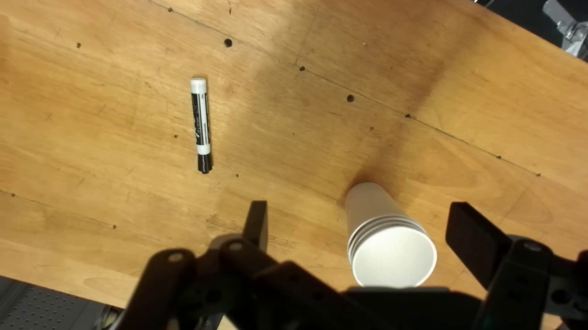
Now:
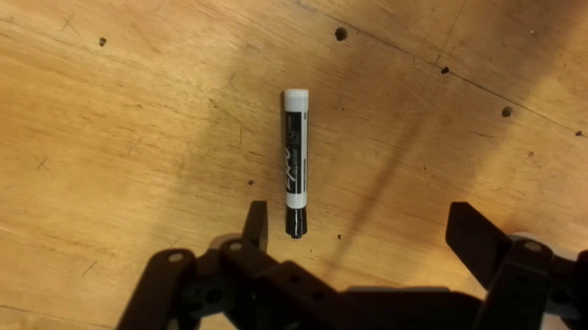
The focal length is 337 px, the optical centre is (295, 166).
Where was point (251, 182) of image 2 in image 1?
[175, 136]
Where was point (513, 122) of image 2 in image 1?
[356, 106]
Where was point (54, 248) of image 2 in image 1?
[60, 168]
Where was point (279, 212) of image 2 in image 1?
[195, 157]
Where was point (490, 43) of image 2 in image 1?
[334, 51]
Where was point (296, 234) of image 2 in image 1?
[204, 171]
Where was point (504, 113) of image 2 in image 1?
[349, 99]
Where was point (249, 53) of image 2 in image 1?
[168, 54]
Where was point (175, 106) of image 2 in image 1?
[124, 86]
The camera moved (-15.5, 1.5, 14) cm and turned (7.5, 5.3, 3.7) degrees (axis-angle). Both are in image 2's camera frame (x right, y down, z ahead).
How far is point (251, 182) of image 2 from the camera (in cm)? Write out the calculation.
Match in image 1: (175, 136)
Lens distortion: small
With the camera's turn undone = (175, 136) rotated by (-7.5, -5.3, -3.7) degrees = (138, 189)
Shift in x = 138 - 251 = -113 px
Pixels from centre = 138 - 295 = -157 px
Depth = (focal length * move right - pixels from centre * move ahead) / shift = (337 * (-15.5) - (-157) * 14) / (-113) = (-5223.5 - (-2198)) / (-113) = -3025.5 / (-113) = 26.8 cm
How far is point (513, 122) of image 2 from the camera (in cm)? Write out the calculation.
Match in image 1: (356, 106)
Lens distortion: small
With the camera's turn undone = (356, 106) rotated by (-7.5, -5.3, -3.7) degrees = (321, 148)
Shift in x = 321 - 513 = -192 px
Pixels from centre = 321 - 295 = 26 px
Depth = (focal length * move right - pixels from centre * move ahead) / shift = (337 * (-15.5) - 26 * 14) / (-192) = (-5223.5 - 364) / (-192) = -5587.5 / (-192) = 29.1 cm
